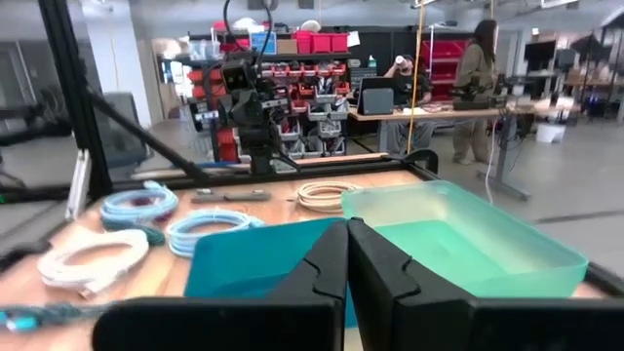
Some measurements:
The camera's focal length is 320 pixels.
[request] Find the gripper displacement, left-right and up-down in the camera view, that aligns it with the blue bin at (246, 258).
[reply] 0.094 m to the left, 0.182 m down
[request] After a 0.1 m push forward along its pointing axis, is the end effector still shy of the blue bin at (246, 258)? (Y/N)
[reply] Y
